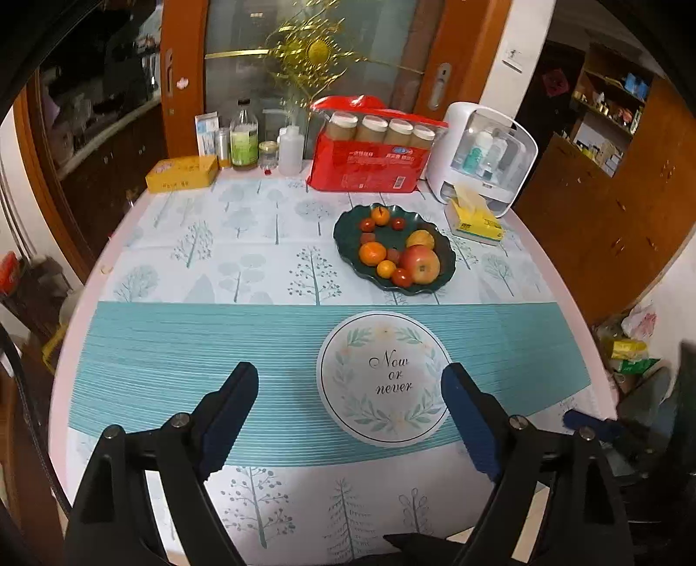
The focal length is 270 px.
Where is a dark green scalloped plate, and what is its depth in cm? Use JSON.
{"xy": [348, 230], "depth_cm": 50.9}
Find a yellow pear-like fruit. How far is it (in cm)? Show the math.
Position in the image: (420, 238)
Edges: (407, 238), (434, 240)
Apparent size = sqrt((434 - 407)^2 + (240 - 238)^2) = 27 px
True size: about 5.1 cm
Distance = focal length * true size / apparent size = 270 * 5.1 / 27 = 51.0 cm
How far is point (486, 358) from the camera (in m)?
0.399
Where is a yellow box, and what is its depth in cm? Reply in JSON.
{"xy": [181, 173], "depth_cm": 51.2}
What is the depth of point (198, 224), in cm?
47.6
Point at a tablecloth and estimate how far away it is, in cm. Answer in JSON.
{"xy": [195, 348], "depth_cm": 32.9}
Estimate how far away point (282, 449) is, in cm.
27.4
